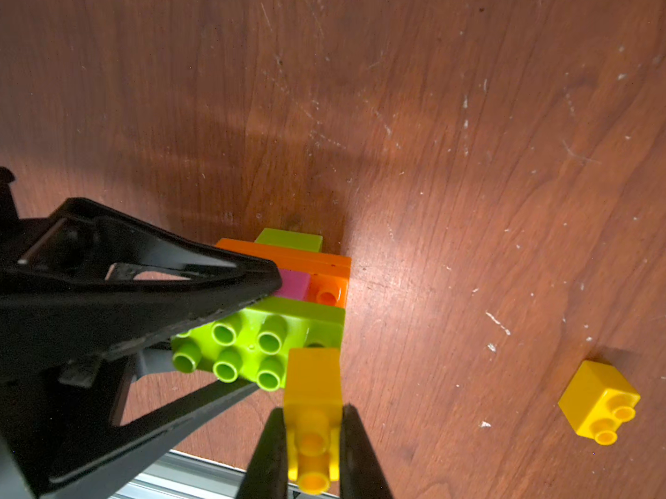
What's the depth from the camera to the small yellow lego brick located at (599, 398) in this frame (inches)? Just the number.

6.1

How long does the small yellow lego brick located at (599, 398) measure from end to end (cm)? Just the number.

3.6

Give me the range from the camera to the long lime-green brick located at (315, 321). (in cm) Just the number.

11.7

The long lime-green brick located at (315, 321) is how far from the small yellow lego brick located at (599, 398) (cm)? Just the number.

15.2

